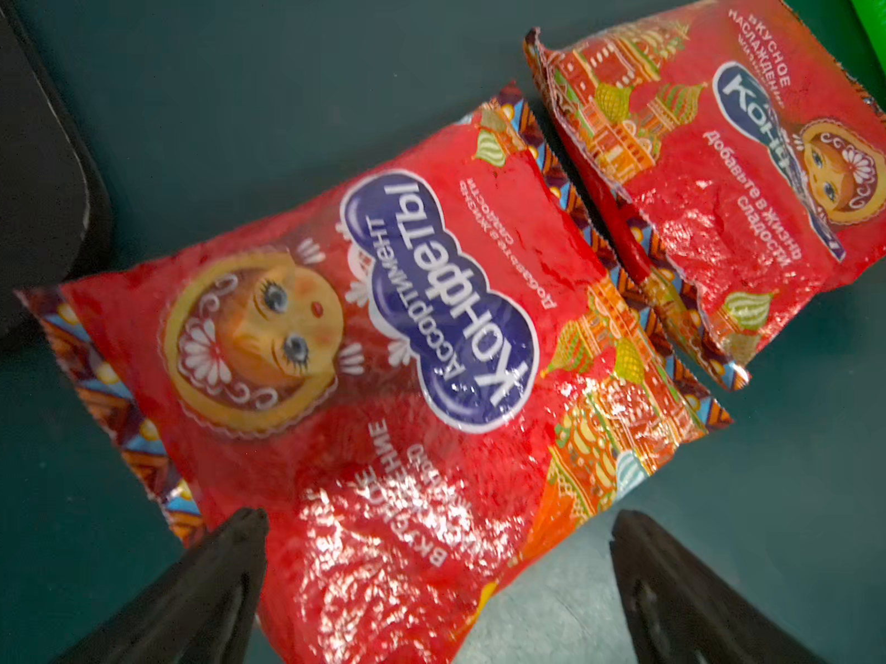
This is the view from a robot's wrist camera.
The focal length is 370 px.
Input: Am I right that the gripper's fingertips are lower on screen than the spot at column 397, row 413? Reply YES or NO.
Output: YES
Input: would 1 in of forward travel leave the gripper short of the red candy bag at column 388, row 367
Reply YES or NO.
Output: YES
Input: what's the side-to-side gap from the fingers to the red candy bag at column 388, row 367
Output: Left by 2 cm
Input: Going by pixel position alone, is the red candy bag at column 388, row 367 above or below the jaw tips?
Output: Above
